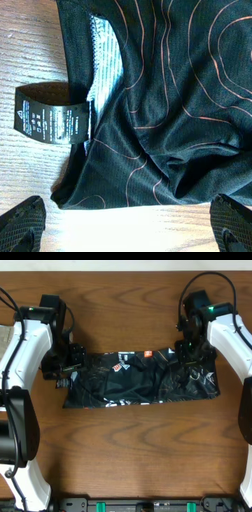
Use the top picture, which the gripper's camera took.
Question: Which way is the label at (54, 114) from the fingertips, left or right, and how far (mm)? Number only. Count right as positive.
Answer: -43

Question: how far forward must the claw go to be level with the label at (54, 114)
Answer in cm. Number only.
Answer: 5.2

